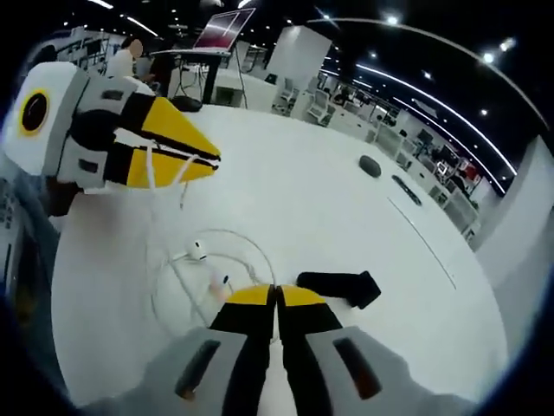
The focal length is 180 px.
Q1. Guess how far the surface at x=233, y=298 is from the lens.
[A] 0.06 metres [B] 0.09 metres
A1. [B] 0.09 metres

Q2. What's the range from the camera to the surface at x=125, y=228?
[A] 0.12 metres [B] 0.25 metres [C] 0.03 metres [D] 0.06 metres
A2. [A] 0.12 metres

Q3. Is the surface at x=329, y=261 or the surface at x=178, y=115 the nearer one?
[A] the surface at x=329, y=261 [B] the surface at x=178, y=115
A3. [B] the surface at x=178, y=115

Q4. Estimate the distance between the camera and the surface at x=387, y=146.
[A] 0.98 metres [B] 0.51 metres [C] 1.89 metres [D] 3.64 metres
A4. [C] 1.89 metres

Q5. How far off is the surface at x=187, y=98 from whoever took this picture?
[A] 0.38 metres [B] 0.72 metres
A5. [A] 0.38 metres

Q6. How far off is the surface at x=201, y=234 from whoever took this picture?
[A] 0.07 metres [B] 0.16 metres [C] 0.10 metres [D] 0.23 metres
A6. [B] 0.16 metres

